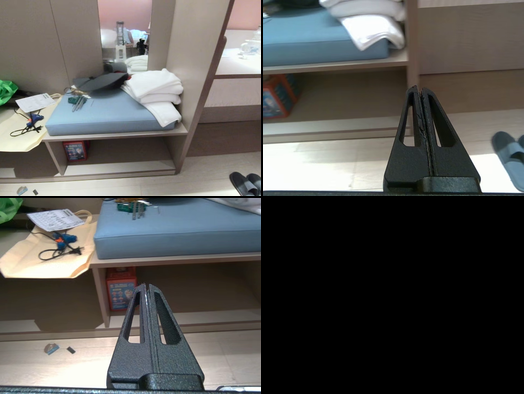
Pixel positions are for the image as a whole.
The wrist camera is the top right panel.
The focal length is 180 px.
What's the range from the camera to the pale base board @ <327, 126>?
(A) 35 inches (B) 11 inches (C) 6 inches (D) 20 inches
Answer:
(A)
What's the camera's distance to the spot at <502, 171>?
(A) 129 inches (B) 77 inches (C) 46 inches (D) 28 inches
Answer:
(D)
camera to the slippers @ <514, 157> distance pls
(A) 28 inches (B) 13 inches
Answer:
(A)
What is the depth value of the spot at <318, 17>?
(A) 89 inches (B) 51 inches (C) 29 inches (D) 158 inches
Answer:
(C)
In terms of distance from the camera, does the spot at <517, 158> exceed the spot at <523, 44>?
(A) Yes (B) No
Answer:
(B)
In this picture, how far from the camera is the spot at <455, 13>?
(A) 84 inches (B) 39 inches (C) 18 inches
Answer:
(B)
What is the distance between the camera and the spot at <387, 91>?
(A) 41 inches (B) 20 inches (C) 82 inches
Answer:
(A)
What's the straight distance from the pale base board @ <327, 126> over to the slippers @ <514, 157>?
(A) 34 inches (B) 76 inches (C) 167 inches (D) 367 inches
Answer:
(A)
